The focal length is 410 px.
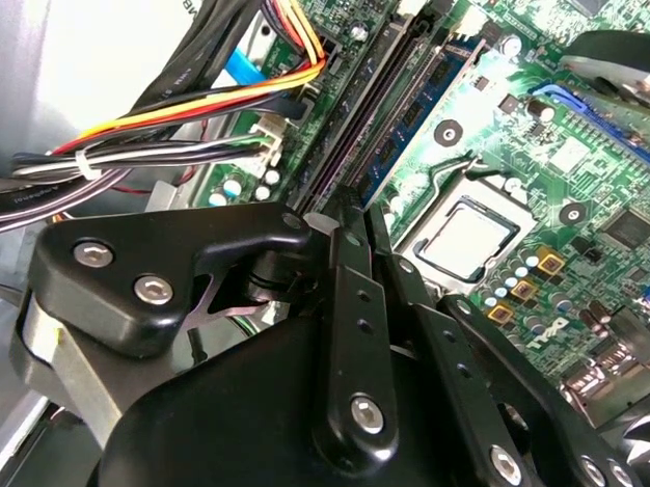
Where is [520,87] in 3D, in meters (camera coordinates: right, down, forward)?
(0.078, -0.062, 0.164)

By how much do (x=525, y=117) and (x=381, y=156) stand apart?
0.06m

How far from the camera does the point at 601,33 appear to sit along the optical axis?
0.12 meters

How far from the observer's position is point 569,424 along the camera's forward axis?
0.297ft

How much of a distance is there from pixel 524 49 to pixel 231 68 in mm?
112

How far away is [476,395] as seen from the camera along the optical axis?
0.08m

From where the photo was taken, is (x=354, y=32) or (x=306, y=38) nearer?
(x=306, y=38)

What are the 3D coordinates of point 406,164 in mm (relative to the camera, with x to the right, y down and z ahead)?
(36, -35, 181)

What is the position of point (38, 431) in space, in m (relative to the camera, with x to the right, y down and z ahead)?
(-0.129, 0.085, 0.183)

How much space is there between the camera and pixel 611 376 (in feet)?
0.78

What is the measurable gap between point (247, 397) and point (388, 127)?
0.431ft

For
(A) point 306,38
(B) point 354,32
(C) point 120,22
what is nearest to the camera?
(A) point 306,38

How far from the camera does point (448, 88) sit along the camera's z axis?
15.8 cm

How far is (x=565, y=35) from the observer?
154mm

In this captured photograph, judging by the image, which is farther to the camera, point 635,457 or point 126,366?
point 635,457

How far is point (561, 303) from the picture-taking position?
212 millimetres

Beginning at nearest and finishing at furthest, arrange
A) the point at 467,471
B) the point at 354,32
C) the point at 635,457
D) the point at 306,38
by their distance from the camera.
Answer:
the point at 467,471 → the point at 306,38 → the point at 354,32 → the point at 635,457

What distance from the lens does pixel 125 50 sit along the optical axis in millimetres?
174

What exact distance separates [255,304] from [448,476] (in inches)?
2.49

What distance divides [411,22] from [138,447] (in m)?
0.14

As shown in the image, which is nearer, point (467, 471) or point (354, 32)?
point (467, 471)

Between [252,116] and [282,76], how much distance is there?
4.6 cm

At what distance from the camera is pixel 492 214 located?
18.9 centimetres
